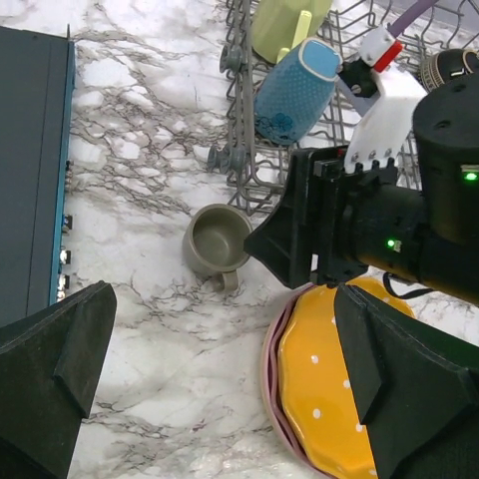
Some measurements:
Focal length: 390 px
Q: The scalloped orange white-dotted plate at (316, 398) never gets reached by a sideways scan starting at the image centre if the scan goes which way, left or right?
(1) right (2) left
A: (2)
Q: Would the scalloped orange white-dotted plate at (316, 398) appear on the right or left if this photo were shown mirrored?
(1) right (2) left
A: (2)
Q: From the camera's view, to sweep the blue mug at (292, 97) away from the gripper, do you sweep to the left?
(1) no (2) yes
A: (1)
